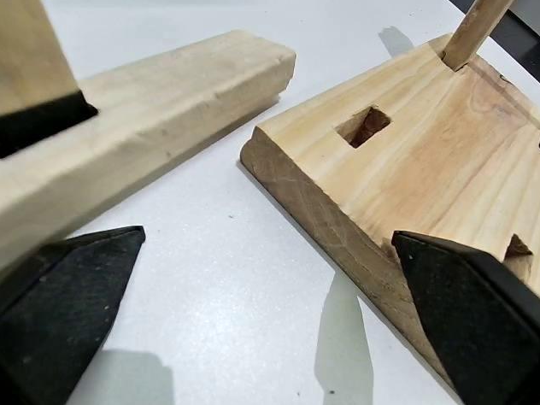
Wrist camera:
Prompt: Please report the distance between the lens and the spot at (122,343). [cm] Number only.
Response: 8

Prompt: Please report the distance between the lens and the spot at (161,263). [cm] Number only.
Response: 9

Prompt: Please report the distance between the lens and the spot at (47,395). [cm] Number only.
Response: 5

Prompt: Please report the distance between the lens and the spot at (273,350). [cm] Number only.
Response: 9

